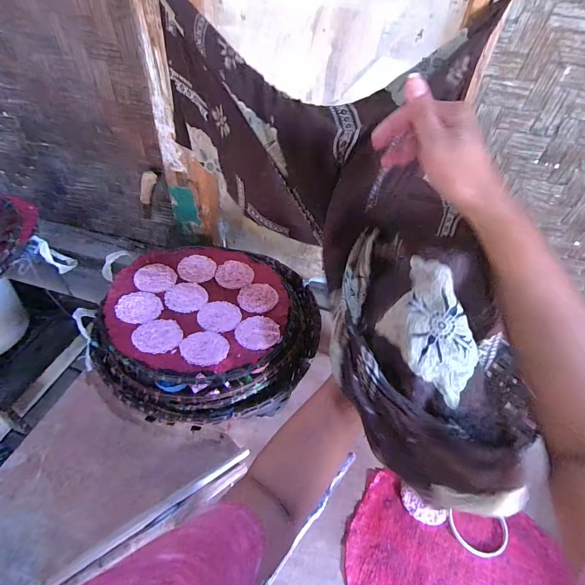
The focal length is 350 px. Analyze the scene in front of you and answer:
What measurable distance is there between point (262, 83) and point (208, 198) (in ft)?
1.265

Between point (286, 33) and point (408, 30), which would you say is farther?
point (286, 33)

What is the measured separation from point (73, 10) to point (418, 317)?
93.1 cm

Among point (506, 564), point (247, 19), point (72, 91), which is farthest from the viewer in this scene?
point (72, 91)

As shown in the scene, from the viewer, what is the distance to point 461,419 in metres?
0.323

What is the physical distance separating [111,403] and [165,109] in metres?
0.598

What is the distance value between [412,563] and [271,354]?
0.387 metres

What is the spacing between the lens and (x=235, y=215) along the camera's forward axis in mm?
919

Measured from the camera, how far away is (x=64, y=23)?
0.740 m

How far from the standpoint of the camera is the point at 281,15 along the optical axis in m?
0.596

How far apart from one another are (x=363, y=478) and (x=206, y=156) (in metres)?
0.682

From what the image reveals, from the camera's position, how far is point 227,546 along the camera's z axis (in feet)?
0.959

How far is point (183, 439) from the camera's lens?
62.5 cm

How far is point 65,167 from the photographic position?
3.588ft

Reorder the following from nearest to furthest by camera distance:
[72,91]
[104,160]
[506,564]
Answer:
[506,564]
[72,91]
[104,160]

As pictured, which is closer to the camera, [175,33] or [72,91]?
[175,33]

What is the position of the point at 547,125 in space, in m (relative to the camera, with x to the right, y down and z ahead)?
(0.458, -0.301, 0.623)

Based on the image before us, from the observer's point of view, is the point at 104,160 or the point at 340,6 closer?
the point at 340,6

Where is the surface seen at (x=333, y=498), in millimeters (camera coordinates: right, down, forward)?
(69, 346, 581)

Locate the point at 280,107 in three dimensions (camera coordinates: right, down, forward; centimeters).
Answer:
(-1.7, -25.9, 48.4)

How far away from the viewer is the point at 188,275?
738mm

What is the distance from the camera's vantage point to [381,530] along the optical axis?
0.558m

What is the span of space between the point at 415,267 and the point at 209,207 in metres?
0.657
